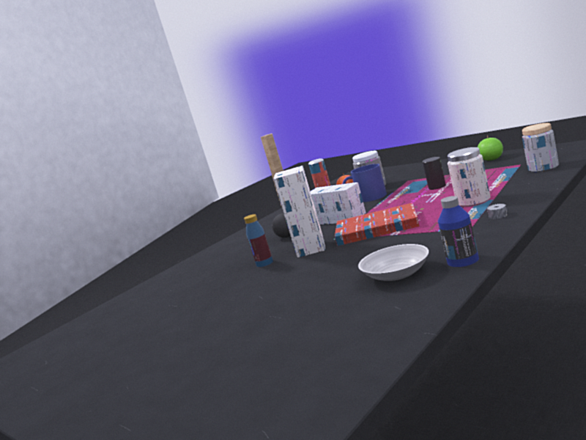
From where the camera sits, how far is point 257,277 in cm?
124.8

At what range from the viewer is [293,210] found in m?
1.275

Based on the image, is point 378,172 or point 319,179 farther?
point 319,179

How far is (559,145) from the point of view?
1.622 metres

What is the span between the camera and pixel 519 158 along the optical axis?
5.305 feet

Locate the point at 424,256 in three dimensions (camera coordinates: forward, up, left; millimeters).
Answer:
(1016, -69, -250)

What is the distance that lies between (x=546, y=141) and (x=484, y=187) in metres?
0.248

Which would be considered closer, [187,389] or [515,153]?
[187,389]

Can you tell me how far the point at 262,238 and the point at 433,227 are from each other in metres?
0.405

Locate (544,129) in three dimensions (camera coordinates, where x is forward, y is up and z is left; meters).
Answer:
(1.372, 0.232, -0.645)

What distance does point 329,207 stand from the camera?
1.496m

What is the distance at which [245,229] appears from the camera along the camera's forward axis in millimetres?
1747

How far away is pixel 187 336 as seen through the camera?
1.028 meters

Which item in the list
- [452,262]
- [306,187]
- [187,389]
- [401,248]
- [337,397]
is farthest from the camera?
[306,187]

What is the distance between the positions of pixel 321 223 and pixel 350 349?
0.755 m

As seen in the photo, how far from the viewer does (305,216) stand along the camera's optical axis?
4.192 ft

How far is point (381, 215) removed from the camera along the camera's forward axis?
1.356m

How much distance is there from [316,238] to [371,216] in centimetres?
17.4

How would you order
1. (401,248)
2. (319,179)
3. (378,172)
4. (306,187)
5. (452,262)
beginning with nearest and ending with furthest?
(452,262) → (401,248) → (306,187) → (378,172) → (319,179)

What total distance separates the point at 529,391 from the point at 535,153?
28.41 inches

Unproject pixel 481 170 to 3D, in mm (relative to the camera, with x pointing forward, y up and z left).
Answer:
(1271, 118, -448)

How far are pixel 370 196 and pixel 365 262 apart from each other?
597mm

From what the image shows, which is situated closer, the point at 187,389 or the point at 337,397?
the point at 337,397
